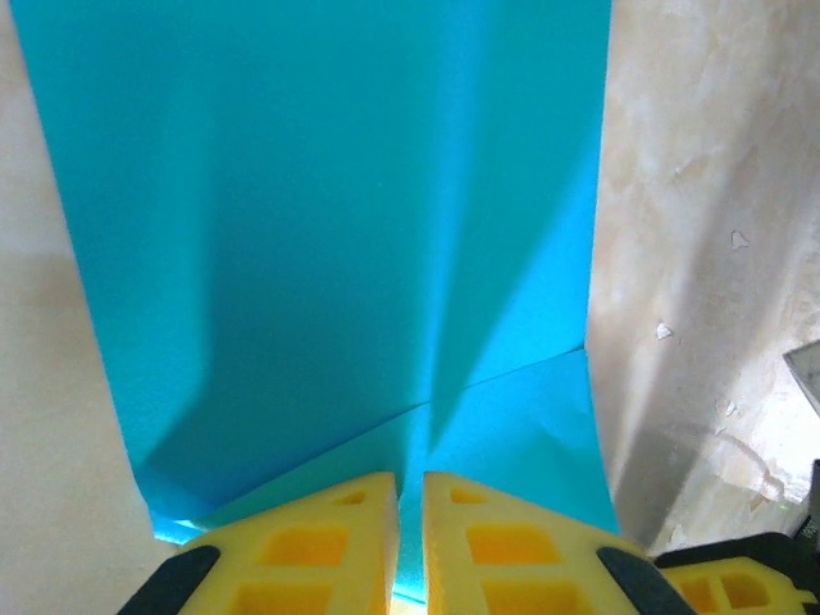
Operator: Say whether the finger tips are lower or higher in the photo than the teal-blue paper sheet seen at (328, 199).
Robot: Lower.
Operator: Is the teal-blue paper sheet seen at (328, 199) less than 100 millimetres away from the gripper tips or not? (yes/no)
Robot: Yes.
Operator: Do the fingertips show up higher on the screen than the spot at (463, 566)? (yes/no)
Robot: Yes.
